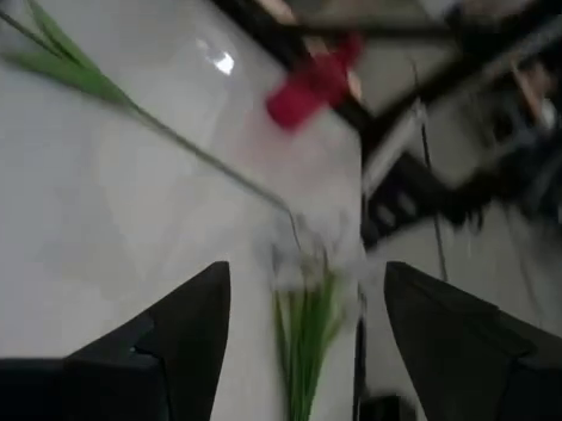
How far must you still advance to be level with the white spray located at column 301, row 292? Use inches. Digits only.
8.3
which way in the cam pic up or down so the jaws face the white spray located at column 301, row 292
down
